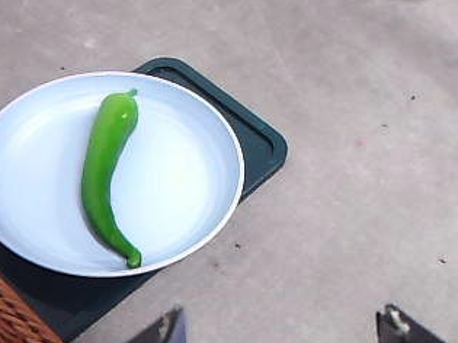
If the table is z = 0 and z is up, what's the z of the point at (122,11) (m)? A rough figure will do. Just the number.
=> 0.00
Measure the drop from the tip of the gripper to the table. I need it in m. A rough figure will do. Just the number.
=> 0.31
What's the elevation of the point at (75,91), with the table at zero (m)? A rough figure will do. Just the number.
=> 0.02
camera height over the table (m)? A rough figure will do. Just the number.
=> 0.43
